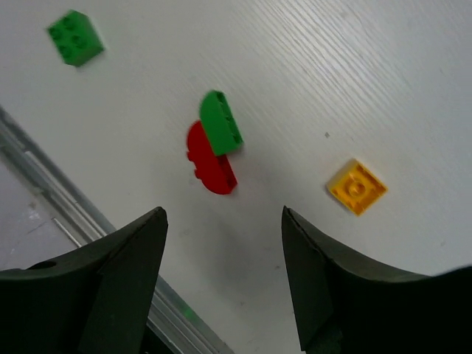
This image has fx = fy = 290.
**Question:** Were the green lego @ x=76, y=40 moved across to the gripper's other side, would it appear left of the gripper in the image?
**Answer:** No

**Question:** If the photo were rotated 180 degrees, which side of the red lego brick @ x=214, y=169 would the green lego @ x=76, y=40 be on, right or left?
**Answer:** Right

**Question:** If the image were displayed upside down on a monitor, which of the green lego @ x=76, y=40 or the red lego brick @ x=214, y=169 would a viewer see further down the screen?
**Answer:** The green lego

